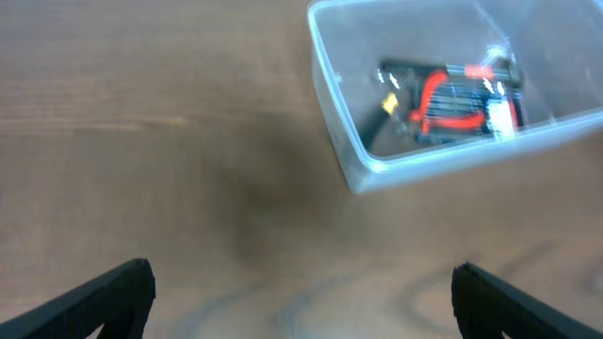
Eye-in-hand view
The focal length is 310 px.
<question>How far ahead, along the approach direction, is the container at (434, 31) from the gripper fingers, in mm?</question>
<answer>394 mm</answer>
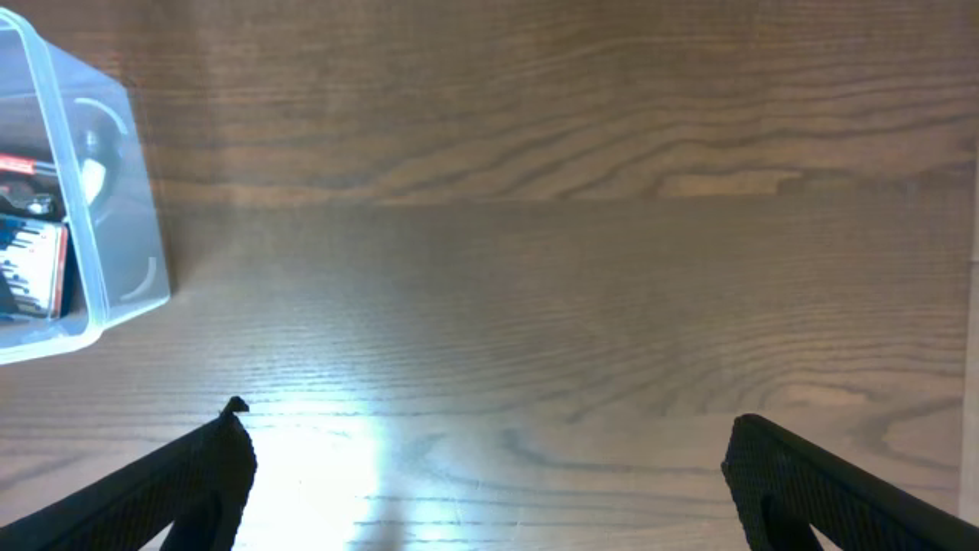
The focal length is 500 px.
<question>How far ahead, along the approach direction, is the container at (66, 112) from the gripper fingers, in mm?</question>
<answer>207 mm</answer>
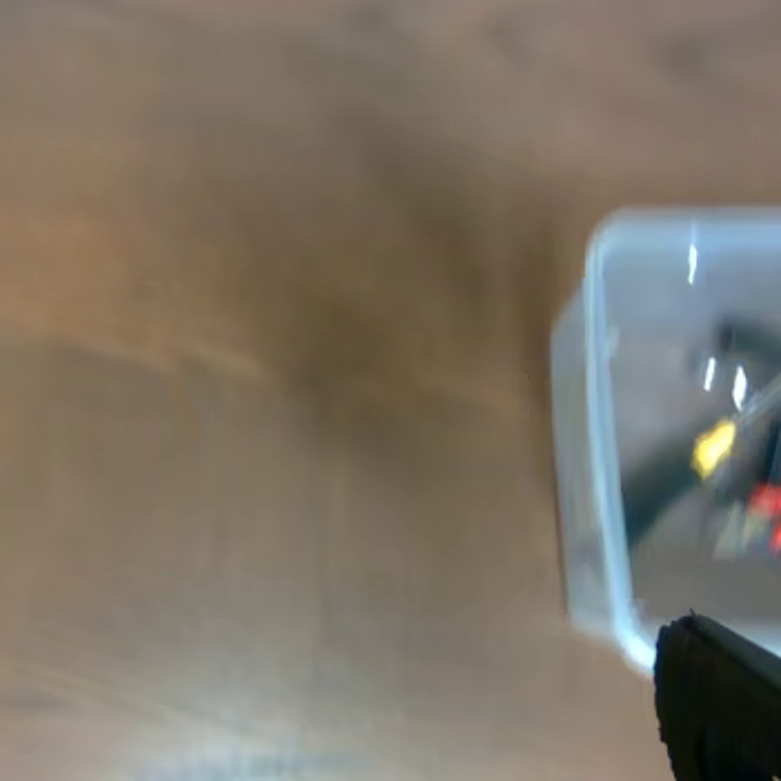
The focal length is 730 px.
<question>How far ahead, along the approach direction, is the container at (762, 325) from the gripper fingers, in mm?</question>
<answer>301 mm</answer>
